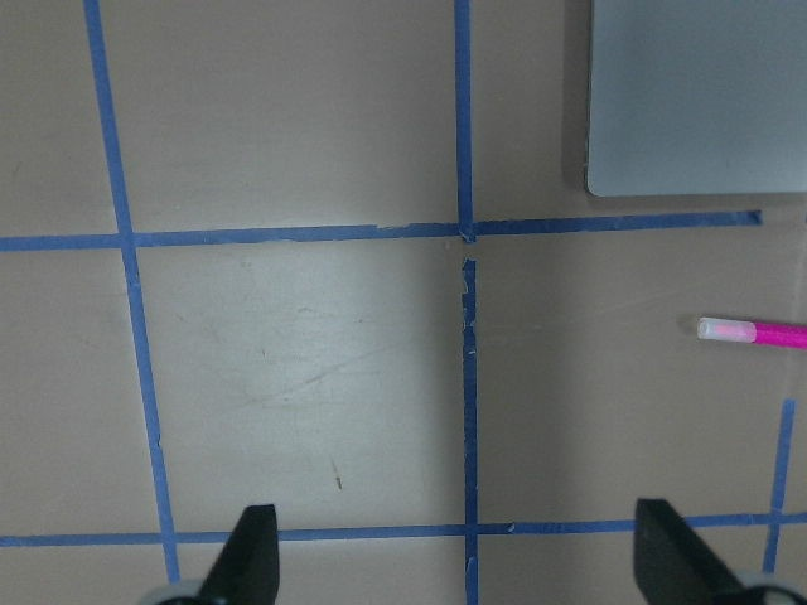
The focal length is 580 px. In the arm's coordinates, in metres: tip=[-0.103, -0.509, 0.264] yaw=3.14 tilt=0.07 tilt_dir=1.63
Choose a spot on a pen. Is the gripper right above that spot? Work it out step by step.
Pen: pixel (752, 333)
Where the gripper would land: (424, 315)
Error right in the picture ≈ 0.234 m
Error up in the picture ≈ -0.018 m
Picture right, in the arm's axes = (cos(yaw), sin(yaw)) = (cos(3.14), sin(3.14)) = (-1.000, 0.002)
Picture up, in the arm's axes = (-sin(yaw), cos(yaw)) = (-0.002, -1.000)
Move = error right * picture right + error up * picture up = 0.234 * (-1.000, 0.002) + (-0.018) * (-0.002, -1.000) = (-0.234, 0.018) m
Target = tip + move = (-0.103, -0.509) + (-0.234, 0.018) = (-0.337, -0.491) m
Length of the move = sqrt((-0.234)^2 + 0.018^2) = 0.235 m
Lined up (within 0.02 m)? 0.235 >= 0.02, so no
